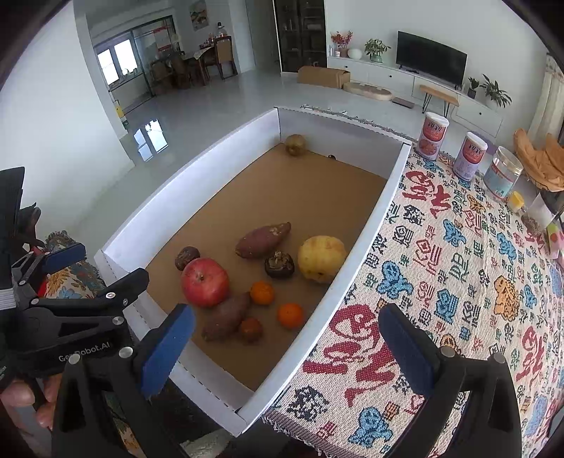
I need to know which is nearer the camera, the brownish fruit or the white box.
The white box
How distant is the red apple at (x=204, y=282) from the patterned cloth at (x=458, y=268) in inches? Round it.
16 inches
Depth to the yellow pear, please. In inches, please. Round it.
10 inches
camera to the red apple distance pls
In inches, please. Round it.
10 inches
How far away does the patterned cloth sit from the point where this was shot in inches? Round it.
11 inches
